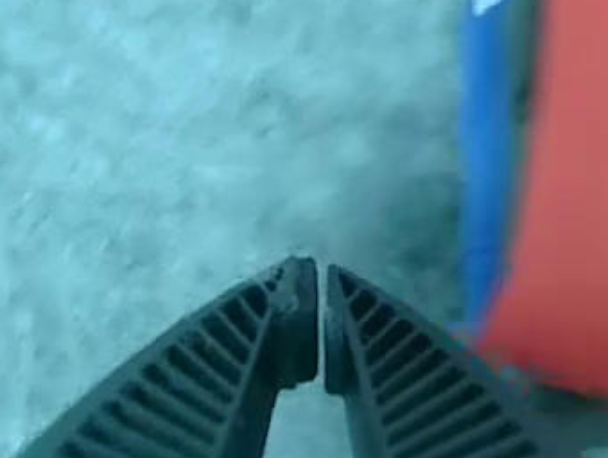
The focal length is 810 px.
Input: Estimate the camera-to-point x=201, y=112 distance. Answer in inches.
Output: around 7.6 in
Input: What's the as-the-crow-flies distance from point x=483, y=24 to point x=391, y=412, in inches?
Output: around 4.1 in
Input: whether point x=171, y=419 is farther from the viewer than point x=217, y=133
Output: nope
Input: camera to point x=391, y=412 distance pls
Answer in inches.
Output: around 4.0 in
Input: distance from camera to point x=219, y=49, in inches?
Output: around 7.7 in
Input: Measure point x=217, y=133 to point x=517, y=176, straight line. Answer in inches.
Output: around 2.9 in
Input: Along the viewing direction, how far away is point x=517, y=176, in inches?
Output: around 6.1 in
